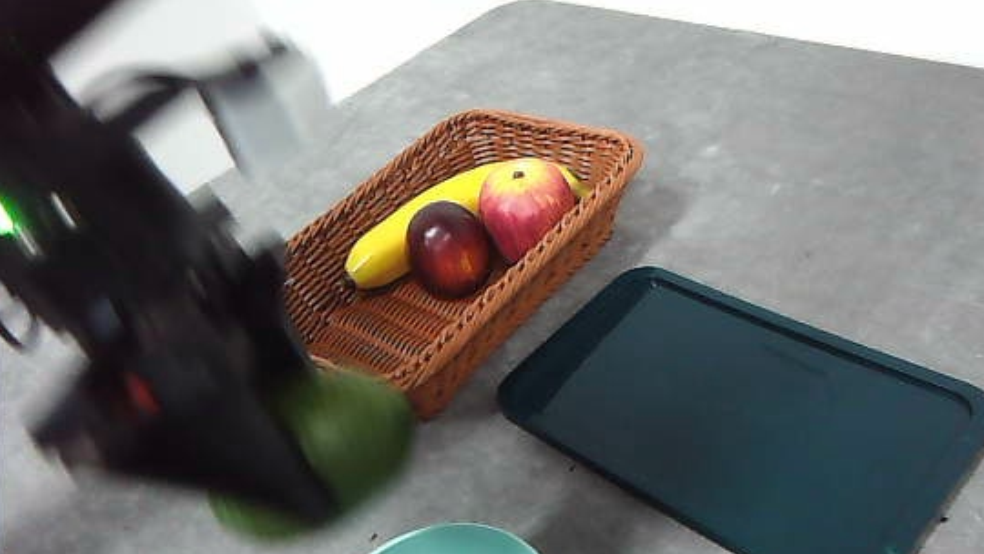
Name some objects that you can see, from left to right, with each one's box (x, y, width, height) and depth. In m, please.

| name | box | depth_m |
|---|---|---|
| brown wicker basket | [284, 109, 359, 310] | 0.494 |
| yellow banana | [344, 162, 246, 126] | 0.604 |
| red apple | [406, 200, 86, 99] | 0.571 |
| red apple | [479, 159, 95, 105] | 0.569 |

